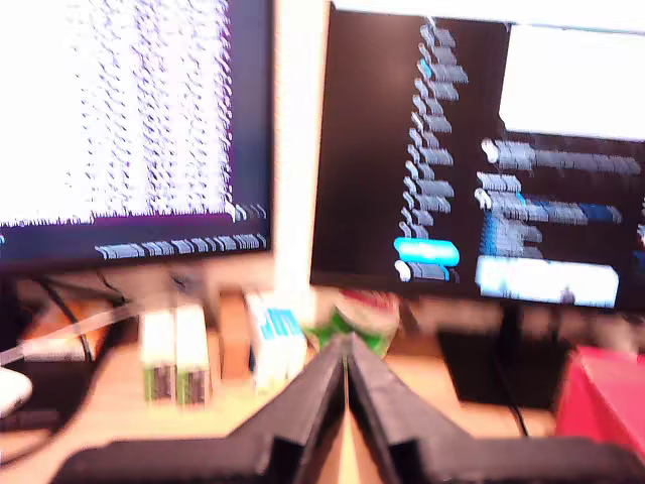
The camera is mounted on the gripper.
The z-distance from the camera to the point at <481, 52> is 45.9cm.
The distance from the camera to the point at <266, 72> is 49.6cm.
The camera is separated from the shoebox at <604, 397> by 36.3cm.
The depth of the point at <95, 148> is 43.8cm.
